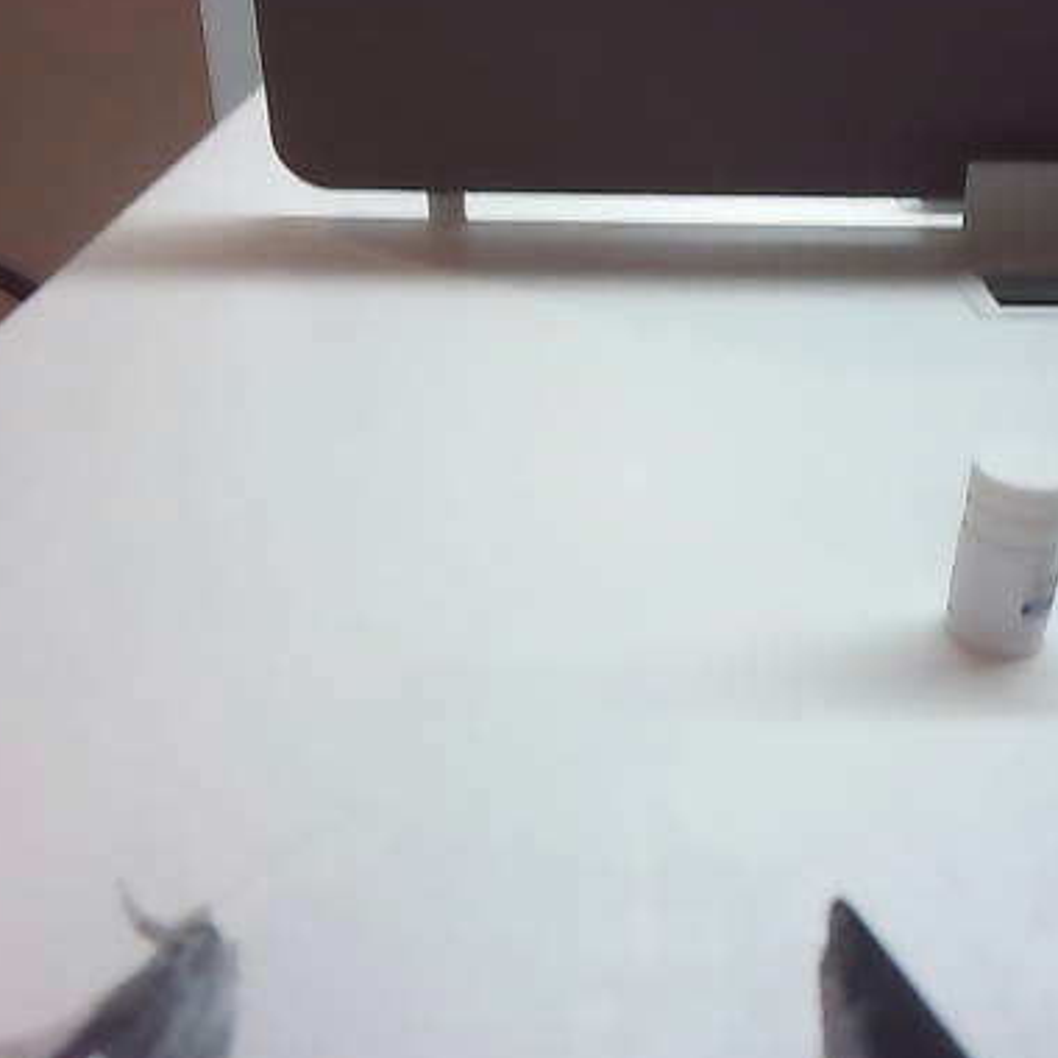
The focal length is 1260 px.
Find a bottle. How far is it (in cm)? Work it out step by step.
Pixel: (1017, 496)
Endpoints: (989, 656), (1029, 448)
Size in the image = sqrt((1029 - 989)^2 + (656 - 448)^2) = 212 px
True size ≈ 6.9 cm
Depth = focal length * true size / size in the image = 1260 * 6.9 / 212 = 41.0 cm
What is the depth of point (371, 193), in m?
0.84
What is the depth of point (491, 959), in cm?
30.3
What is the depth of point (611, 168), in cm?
76.5
